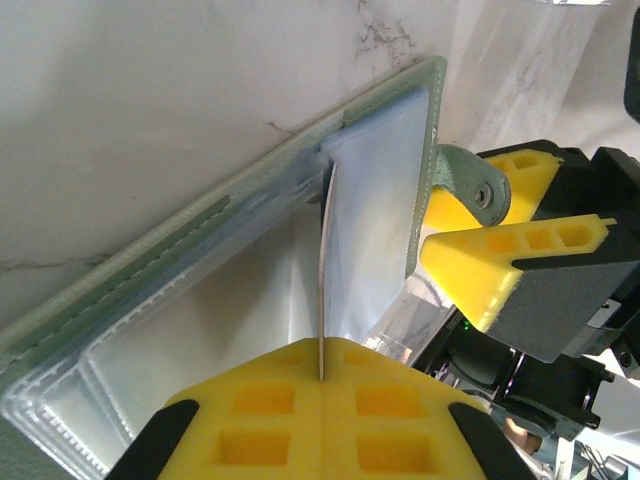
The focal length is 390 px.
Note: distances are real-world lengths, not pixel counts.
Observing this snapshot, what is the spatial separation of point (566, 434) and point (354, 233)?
373 mm

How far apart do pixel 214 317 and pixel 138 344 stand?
0.020 m

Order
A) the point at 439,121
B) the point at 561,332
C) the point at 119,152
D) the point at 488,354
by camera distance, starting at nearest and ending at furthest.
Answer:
the point at 119,152 < the point at 561,332 < the point at 439,121 < the point at 488,354

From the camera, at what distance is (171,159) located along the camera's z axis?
6.8 centimetres

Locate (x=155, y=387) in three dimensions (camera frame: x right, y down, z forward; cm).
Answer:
(-3.6, 3.3, 8.6)

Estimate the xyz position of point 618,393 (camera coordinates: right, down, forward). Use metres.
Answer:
(0.274, 0.142, 0.355)

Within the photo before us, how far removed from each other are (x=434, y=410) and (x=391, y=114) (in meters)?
0.087

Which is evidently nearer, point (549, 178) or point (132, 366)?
point (132, 366)

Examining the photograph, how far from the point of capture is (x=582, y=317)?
0.140m

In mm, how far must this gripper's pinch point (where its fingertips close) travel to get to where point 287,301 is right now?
27

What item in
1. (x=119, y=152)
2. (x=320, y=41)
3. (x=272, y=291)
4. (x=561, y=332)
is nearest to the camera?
(x=119, y=152)

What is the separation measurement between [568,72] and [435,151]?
15.75 inches

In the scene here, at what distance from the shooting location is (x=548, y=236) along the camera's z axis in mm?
139

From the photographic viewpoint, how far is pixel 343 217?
11.9 cm

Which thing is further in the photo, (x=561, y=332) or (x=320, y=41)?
(x=561, y=332)

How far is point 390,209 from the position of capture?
0.473 ft

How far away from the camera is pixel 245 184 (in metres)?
0.085

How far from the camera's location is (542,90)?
1.159ft

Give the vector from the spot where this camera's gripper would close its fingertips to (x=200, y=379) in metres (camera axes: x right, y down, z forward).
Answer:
(-0.031, 0.006, 0.003)

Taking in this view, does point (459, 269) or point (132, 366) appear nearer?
point (132, 366)

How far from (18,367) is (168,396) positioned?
3.7 centimetres

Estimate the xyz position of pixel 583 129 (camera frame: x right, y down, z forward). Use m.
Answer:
(0.395, -0.162, 0.578)

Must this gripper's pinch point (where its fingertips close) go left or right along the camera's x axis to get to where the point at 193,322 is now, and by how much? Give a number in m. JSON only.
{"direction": "left", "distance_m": 0.029}

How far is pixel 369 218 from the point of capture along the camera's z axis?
13.3cm

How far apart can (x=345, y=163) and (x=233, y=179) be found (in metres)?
0.038

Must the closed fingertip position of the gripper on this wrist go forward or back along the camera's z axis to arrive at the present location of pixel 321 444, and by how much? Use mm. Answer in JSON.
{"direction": "back", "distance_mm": 41}

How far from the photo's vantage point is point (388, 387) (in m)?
0.071
